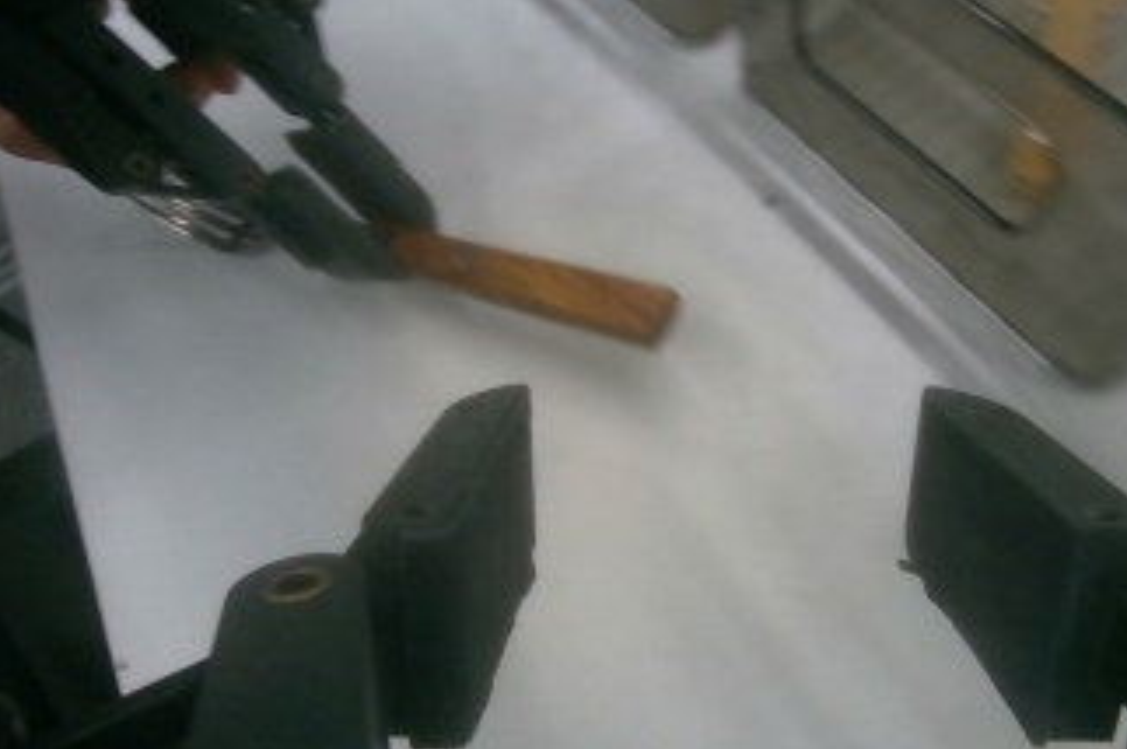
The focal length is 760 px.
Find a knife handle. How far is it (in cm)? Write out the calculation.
Position in the image: (610, 306)
Endpoints: (523, 310), (536, 255)
Size in pixels = sqrt((536 - 523)**2 + (310 - 255)**2) = 57 px
Real size ~ 1.5 cm
Depth = focal length * real size / size in pixels = 760 * 1.5 / 57 = 20.0 cm
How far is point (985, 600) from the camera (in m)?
0.08
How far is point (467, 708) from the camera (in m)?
0.07
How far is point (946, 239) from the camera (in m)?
0.20
